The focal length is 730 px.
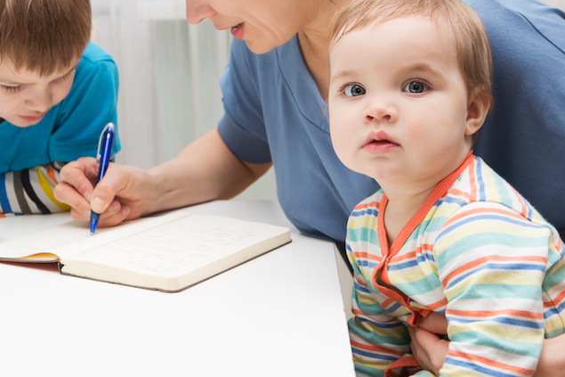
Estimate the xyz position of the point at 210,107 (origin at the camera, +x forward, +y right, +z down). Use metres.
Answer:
(2.07, -0.21, -0.23)

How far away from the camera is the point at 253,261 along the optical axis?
89 centimetres

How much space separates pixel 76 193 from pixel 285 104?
1.09 feet

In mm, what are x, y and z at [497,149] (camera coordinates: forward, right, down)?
(865, 242, -46)

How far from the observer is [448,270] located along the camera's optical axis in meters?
0.67

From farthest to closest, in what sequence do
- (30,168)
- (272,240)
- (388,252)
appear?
(30,168) > (272,240) > (388,252)

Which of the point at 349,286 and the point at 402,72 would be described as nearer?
the point at 402,72

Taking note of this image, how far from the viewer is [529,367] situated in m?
0.64

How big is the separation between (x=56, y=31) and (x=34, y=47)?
42mm

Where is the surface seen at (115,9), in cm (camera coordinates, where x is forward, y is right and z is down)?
(201, -47, -51)

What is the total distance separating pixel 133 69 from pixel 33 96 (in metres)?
0.99

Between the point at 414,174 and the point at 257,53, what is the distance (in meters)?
0.39

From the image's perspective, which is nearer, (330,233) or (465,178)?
(465,178)

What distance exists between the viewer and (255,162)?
4.37ft

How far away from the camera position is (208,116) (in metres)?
2.08

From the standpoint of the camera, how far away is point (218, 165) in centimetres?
126

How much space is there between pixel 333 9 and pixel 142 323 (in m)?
0.55

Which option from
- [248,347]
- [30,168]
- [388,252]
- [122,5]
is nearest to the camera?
[248,347]

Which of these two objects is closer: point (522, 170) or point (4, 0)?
point (522, 170)

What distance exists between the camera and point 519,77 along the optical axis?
0.81 m

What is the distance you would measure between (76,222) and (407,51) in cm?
58

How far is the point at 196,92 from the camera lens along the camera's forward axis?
203cm

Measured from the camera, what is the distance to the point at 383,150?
71 cm
